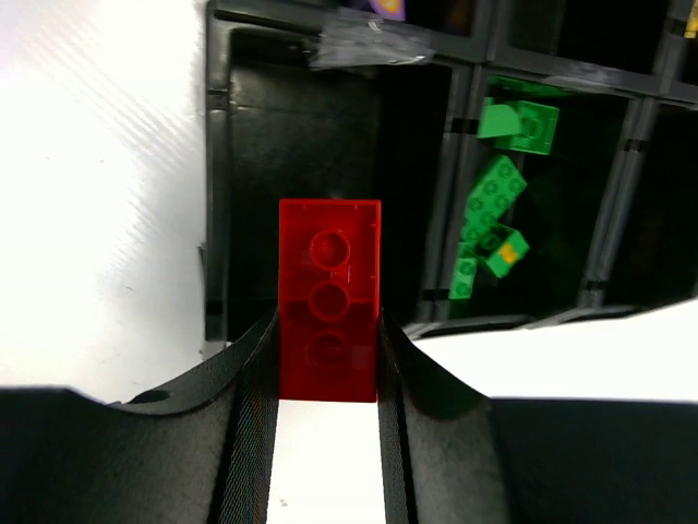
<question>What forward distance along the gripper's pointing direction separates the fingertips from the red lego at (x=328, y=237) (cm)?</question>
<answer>0.9 centimeters</answer>
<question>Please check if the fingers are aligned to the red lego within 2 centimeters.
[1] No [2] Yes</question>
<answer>[1]</answer>
